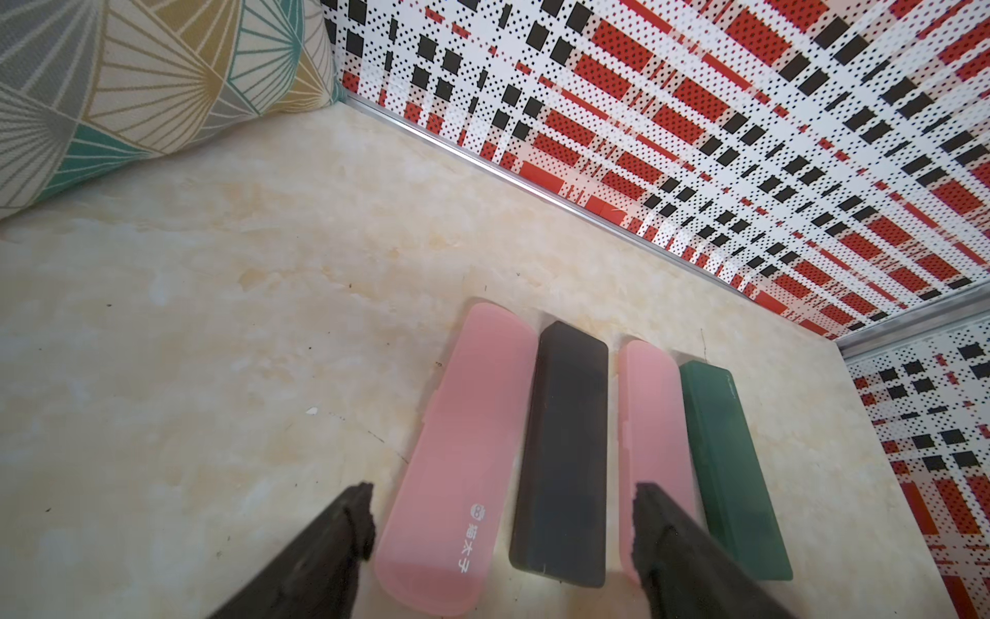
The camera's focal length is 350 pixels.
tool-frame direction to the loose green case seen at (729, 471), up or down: Down
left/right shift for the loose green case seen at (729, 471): Right 23.2cm
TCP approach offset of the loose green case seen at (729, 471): 18.0cm
